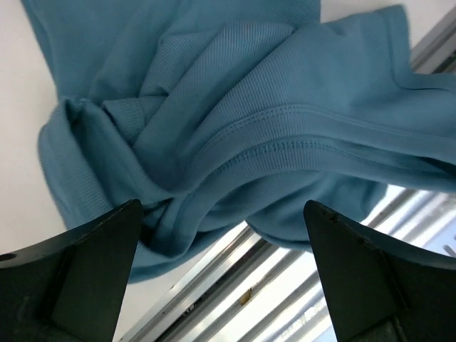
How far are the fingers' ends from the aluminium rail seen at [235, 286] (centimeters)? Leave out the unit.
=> 12
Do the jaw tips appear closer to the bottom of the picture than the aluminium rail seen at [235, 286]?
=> no
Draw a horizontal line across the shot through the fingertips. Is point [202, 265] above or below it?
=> below
